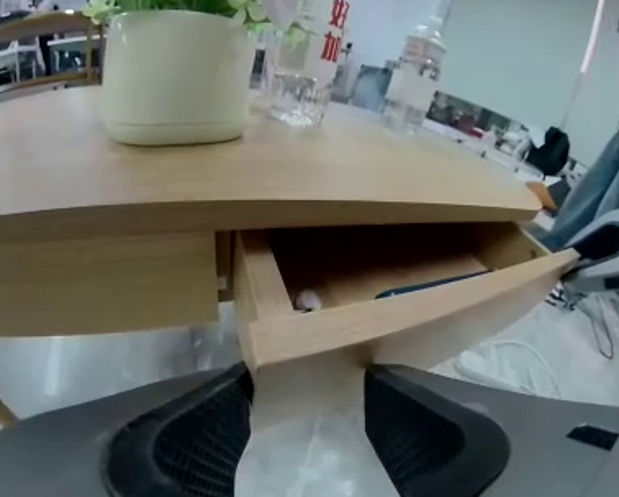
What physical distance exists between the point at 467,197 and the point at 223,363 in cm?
48.1

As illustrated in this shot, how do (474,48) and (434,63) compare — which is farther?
(474,48)

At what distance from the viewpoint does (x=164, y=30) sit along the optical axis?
0.087 m

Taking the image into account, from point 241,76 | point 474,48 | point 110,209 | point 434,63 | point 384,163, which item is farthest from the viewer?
point 474,48

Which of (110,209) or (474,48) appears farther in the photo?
(474,48)

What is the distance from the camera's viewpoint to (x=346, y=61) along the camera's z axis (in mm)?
3148

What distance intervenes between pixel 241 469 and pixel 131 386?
0.247 metres

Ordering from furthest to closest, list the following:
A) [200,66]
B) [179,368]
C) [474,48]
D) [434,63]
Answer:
[474,48] > [179,368] > [434,63] > [200,66]

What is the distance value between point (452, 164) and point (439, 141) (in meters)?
0.193

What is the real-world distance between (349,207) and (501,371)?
0.726 meters

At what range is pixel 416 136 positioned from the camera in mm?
375

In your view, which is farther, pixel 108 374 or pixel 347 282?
pixel 108 374

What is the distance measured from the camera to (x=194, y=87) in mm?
113

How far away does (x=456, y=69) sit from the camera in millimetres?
2100

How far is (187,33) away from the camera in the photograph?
9.3 cm

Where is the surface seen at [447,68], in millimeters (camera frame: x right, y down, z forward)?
(1533, -1964, 2166)

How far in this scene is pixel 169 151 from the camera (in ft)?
0.398

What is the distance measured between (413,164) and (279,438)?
0.461m

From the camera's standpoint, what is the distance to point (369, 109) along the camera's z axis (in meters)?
2.550

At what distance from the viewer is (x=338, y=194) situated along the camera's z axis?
11.9 centimetres

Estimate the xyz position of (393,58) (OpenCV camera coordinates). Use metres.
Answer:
(1.058, -2.338, 2.538)

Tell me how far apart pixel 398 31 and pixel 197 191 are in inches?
143.35

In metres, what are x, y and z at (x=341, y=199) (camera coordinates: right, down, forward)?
(0.015, -0.023, 0.116)
